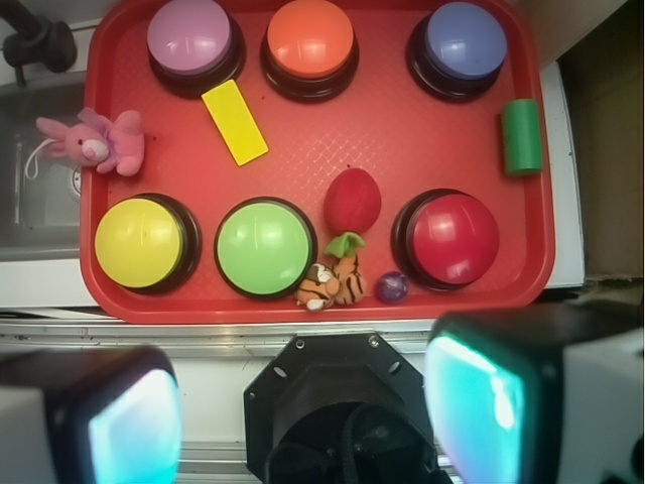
Input: Find the depth of the spot at pixel (250, 54).
(1) 16.9 inches
(2) 34.2 inches
(3) 11.8 inches
(4) 24.0 inches
Output: (3)
Input: Less than 17 inches from the camera: is that where the spot at pixel (483, 82) is?
(1) Yes
(2) No
Output: (1)
Input: Tell me how far into the scene the spot at pixel (305, 72) sits, measured from the camera.
(1) 10.7 inches
(2) 5.9 inches
(3) 3.2 inches
(4) 1.8 inches
Output: (1)
